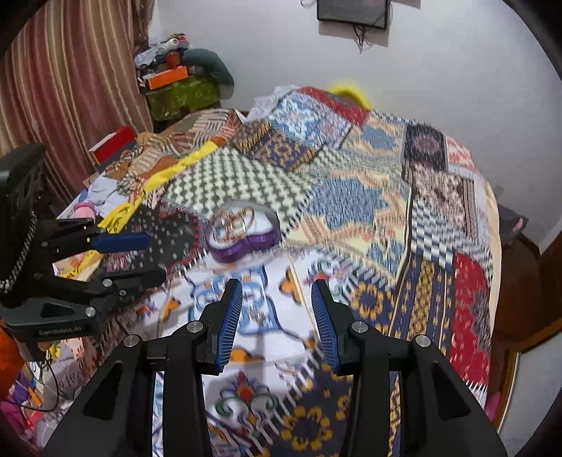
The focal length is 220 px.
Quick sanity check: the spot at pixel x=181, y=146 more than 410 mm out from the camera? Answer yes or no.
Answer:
Yes
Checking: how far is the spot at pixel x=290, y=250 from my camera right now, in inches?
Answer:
Around 10.8 in
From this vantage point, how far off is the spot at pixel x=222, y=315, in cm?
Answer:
Around 8.5 cm
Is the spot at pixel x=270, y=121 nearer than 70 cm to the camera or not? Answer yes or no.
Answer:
Yes
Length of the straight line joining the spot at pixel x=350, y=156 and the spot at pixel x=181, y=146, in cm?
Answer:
Around 77.2 cm
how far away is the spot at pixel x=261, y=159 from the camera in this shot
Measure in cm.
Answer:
Around 47.6 cm
